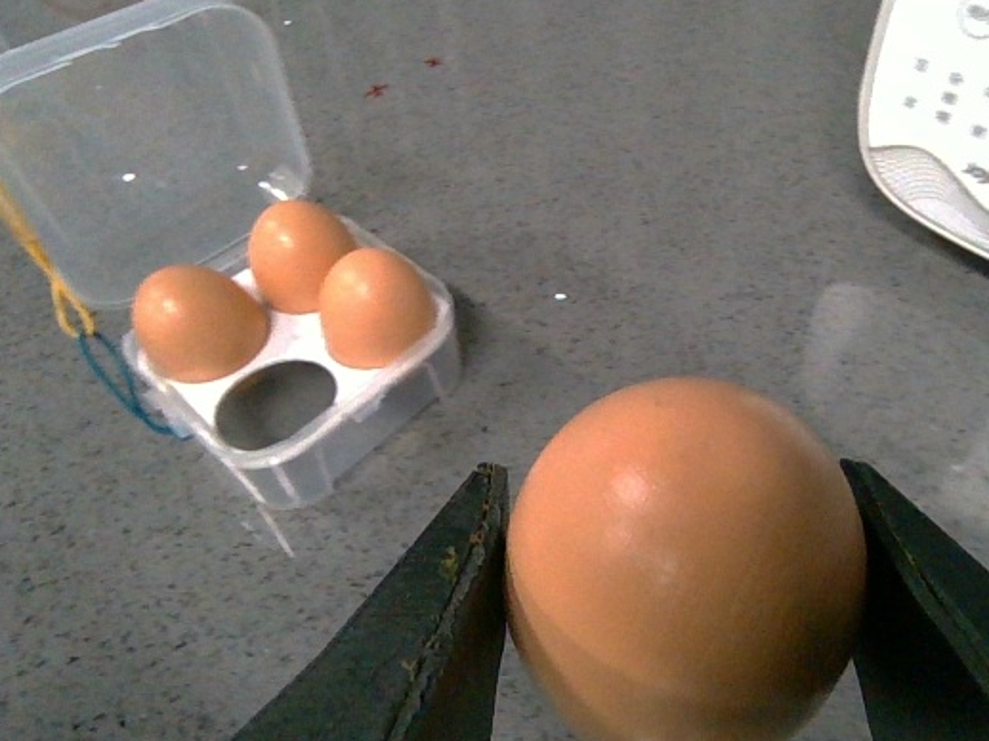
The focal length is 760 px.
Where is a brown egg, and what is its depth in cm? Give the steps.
Location: (688, 558)
Endpoints: (508, 572), (863, 572)
Size in pixels = 863 - 508 = 355 px
Actual size ≈ 3.9 cm
Depth = focal length · actual size / size in pixels = 760 · 3.9 / 355 = 8.3 cm
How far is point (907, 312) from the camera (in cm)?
32.3
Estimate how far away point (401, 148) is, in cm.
43.1
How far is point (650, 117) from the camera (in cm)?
44.0
